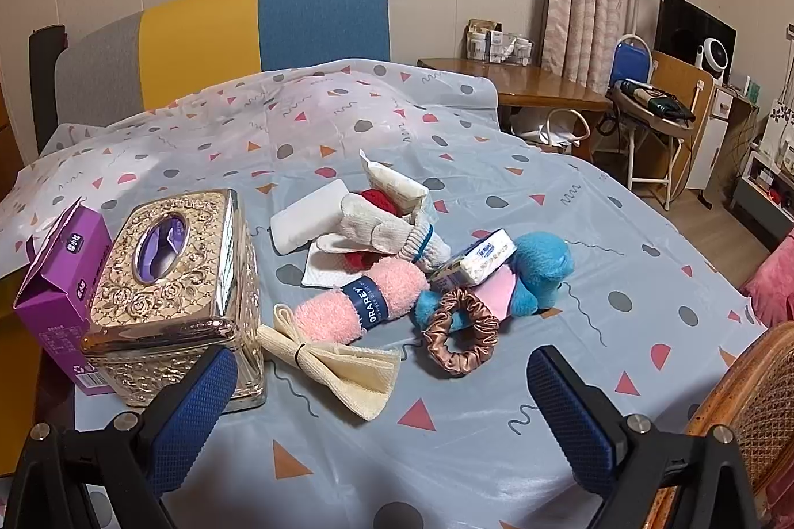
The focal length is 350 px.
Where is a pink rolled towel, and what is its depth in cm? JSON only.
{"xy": [366, 301], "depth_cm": 28.6}
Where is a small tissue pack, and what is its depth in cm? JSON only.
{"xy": [476, 263], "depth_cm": 27.3}
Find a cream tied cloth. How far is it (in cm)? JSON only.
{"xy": [343, 370], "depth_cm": 23.0}
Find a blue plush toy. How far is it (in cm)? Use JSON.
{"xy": [539, 272], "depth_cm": 27.9}
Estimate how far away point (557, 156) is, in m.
0.598
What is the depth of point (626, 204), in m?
0.471
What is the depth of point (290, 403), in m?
0.240
